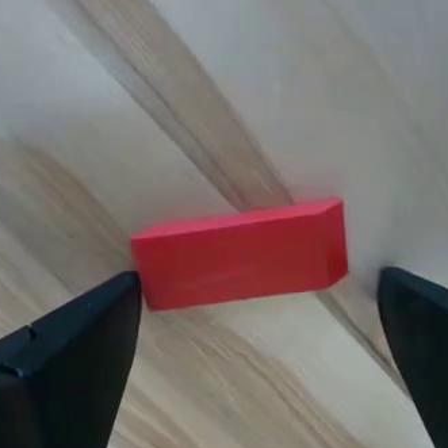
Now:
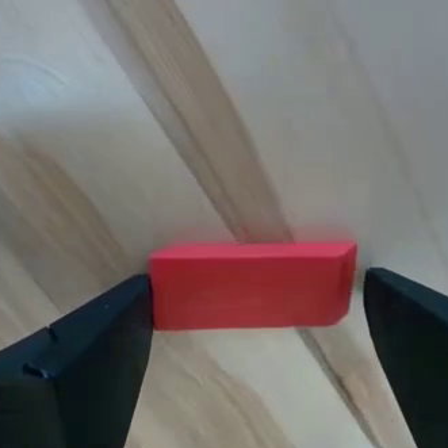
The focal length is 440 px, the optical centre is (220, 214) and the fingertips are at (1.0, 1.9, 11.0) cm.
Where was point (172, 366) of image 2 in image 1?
[195, 342]
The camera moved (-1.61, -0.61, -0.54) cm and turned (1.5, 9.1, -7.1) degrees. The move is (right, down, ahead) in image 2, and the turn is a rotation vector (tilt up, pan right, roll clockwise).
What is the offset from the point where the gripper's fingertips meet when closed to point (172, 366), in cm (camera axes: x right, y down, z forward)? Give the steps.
Same point in image 1: (195, 342)
Lens distortion: small
Corrected for the turn = (195, 342) rotated by (-1.5, -9.1, 7.1) degrees = (106, 349)
Parallax in x = 106 - 172 = -66 px
Pixels from centre = 106 - 220 = -114 px
Depth = (focal length * move right - pixels from centre * move ahead) / parallax = (440 * (-1.61) - (-114) * (-0.54)) / (-66) = (-708.4 - 61.56) / (-66) = -769.96 / (-66) = 11.7 cm
Right of the camera = (x - centre x) * depth / focal length = (172 - 220) * 11.7 / 440 = -1.3 cm
Down from the camera = (y - centre y) * depth / focal length = (366 - 214) * 11.7 / 440 = 4.0 cm
Offset = (right, down, depth) - fingertips = (-1.3, 4.0, 11.7) - (1.0, 1.9, 11.0) = (-2.3, 2.1, 0.7) cm
Would closing now pinch that exact spot? no
